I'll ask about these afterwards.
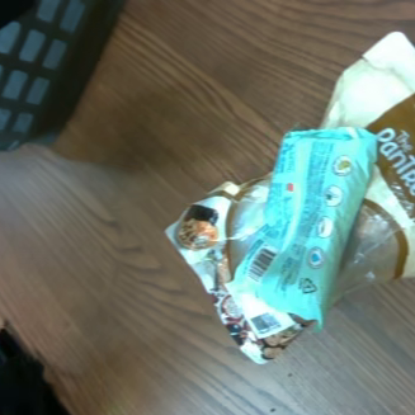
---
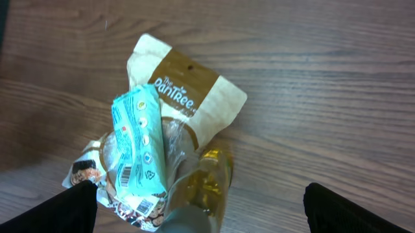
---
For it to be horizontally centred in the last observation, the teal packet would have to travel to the right.
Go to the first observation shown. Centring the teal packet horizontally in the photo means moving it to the left.
